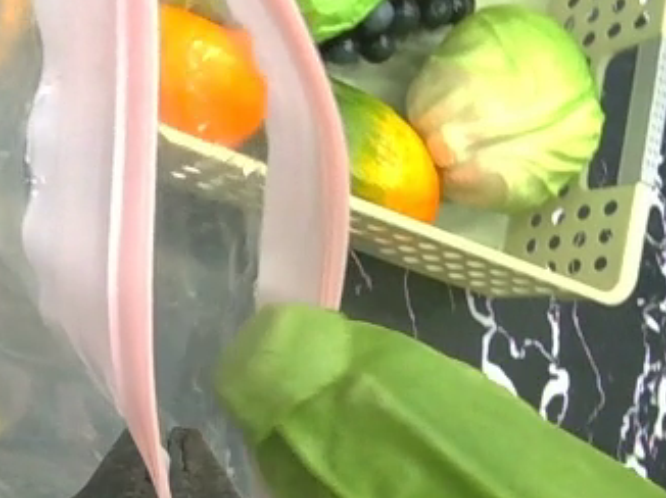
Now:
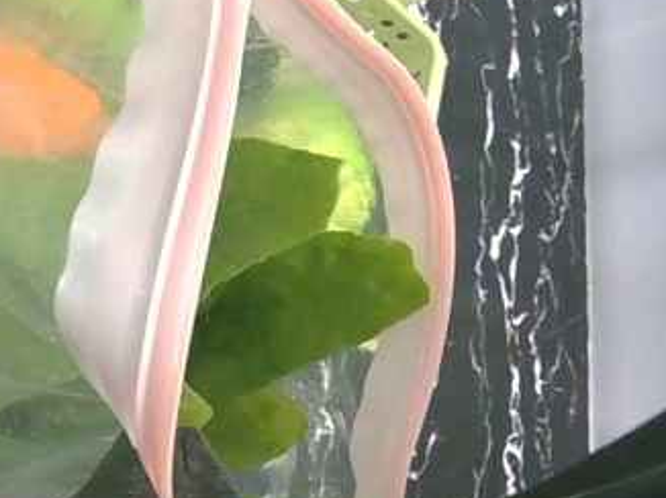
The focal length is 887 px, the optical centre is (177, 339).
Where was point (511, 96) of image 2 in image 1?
out of view
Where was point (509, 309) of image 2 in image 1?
out of view
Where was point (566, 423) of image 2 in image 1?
out of view
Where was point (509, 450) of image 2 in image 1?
out of view
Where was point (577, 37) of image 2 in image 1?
out of view
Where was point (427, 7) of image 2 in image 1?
out of view
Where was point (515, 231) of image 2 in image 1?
out of view
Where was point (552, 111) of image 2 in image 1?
out of view
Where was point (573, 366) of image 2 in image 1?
out of view
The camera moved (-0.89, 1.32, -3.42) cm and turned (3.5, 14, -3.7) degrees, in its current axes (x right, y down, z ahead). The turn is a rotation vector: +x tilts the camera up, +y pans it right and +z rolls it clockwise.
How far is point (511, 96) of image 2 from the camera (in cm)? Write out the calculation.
Match in image 1: out of view, so can't triangulate
Depth by eye: about 74.0 cm
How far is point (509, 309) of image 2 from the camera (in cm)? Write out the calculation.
Match in image 1: out of view, so can't triangulate
Depth by eye: about 72.3 cm
